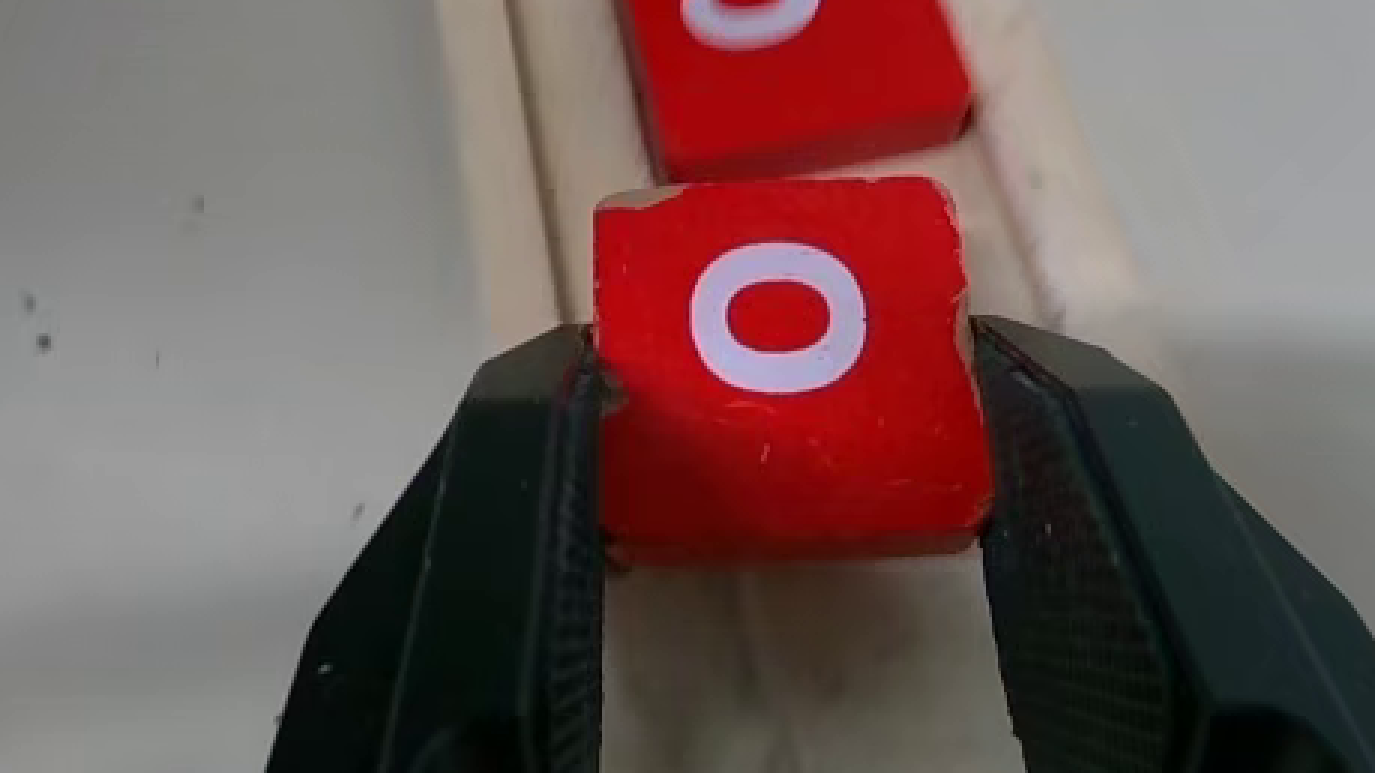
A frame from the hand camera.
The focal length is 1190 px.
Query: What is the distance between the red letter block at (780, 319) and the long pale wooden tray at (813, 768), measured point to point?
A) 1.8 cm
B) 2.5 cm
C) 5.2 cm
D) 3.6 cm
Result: D)
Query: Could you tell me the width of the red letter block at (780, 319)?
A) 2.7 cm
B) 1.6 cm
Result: A)
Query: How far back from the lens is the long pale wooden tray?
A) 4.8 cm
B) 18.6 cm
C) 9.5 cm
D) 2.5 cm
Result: C)
